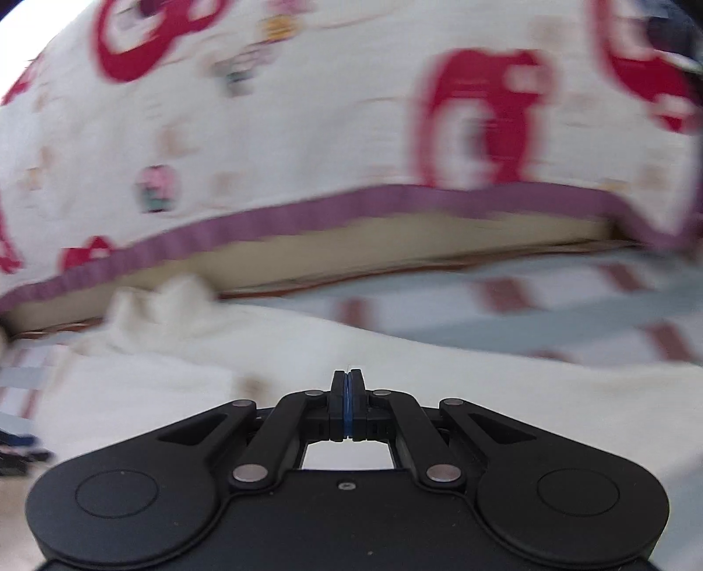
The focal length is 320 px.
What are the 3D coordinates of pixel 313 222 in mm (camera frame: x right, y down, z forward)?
(-48, -94, 378)

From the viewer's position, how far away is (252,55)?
0.256m

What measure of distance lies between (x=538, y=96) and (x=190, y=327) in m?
0.499

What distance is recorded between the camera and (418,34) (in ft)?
0.804

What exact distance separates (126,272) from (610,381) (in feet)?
2.050

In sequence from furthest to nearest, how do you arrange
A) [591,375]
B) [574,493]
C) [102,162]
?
[102,162] → [591,375] → [574,493]

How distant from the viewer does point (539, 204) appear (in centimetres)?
35.7

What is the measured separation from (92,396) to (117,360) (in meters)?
0.062

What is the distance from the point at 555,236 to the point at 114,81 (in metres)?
0.619

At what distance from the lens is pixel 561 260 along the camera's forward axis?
37.2cm

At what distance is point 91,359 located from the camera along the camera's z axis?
362mm

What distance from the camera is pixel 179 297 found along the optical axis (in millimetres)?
387

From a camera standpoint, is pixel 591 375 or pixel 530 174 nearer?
pixel 591 375

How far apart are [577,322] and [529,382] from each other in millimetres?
106

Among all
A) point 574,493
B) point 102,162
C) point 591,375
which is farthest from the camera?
point 102,162

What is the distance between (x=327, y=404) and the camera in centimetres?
10.1

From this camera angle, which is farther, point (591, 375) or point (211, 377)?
point (211, 377)

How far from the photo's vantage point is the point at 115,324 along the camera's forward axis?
0.376 m

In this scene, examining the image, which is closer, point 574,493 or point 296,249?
point 574,493

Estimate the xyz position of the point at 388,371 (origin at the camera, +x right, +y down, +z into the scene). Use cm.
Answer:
(3.1, 6.3, 29.9)

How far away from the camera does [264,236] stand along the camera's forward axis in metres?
0.388

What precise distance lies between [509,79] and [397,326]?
30.0cm

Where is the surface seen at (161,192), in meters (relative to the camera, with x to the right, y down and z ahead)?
(-0.239, -0.137, 0.342)
